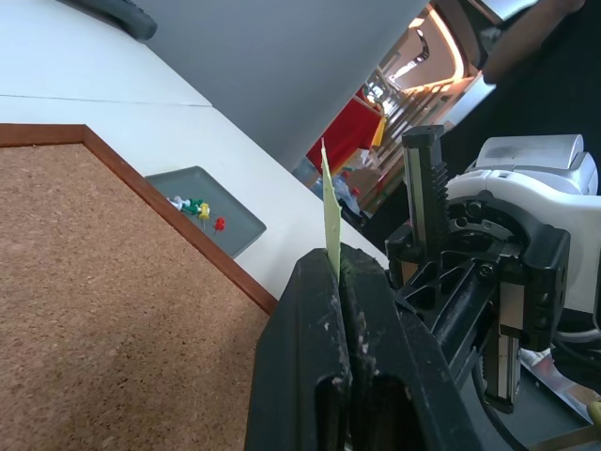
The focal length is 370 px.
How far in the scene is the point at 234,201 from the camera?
15.22 inches

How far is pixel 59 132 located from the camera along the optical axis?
0.785 ft

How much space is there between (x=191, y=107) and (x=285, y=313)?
52.7cm

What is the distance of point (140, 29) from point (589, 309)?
68.1 cm

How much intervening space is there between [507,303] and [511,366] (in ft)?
0.100

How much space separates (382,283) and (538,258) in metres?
0.069

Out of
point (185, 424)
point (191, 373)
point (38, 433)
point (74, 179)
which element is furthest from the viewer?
point (74, 179)

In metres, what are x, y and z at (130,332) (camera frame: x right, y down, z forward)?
(-0.078, 0.047, 0.166)

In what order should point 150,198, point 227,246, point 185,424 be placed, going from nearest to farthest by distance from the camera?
point 185,424 < point 150,198 < point 227,246

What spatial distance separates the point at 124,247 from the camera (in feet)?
0.669

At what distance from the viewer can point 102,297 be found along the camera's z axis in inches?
6.69

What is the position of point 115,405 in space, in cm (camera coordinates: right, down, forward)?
(-7.0, 6.8, 13.8)

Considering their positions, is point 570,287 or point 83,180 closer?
point 570,287

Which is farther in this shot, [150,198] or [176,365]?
[150,198]

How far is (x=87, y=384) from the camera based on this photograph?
137 mm

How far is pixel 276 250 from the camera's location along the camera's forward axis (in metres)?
0.375

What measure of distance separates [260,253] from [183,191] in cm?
8.9

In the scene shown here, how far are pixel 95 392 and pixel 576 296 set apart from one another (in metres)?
0.181

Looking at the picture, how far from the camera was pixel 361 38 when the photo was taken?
36.51 inches

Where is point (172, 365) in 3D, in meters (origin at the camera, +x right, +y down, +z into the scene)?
(-0.059, 0.064, 0.168)

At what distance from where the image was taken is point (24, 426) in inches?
4.54

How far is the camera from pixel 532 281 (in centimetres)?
11.1

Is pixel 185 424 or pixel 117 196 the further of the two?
pixel 117 196
